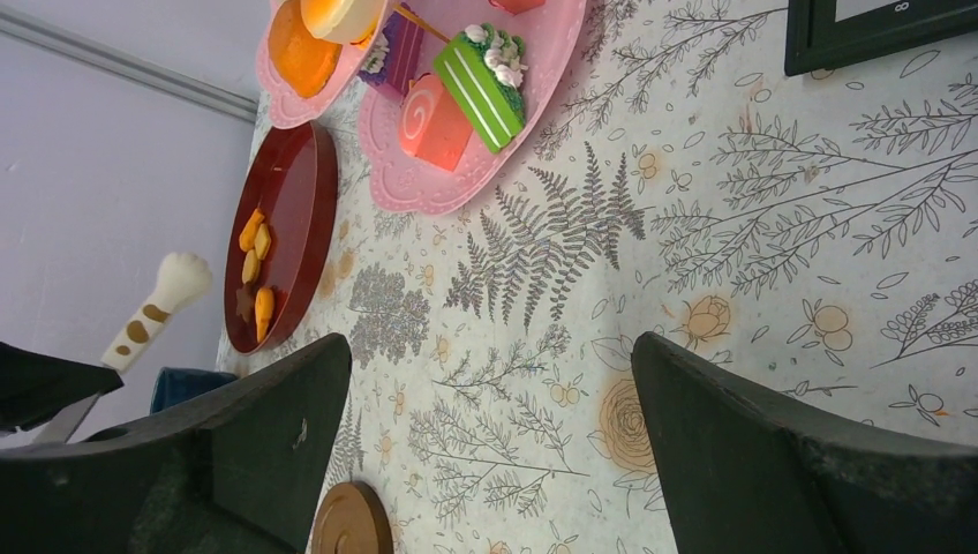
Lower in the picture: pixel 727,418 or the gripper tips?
pixel 727,418
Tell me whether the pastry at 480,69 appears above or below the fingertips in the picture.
above
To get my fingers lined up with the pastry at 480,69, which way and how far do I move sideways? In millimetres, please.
7 mm left
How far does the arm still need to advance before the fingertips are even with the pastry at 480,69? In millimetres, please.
roughly 207 mm
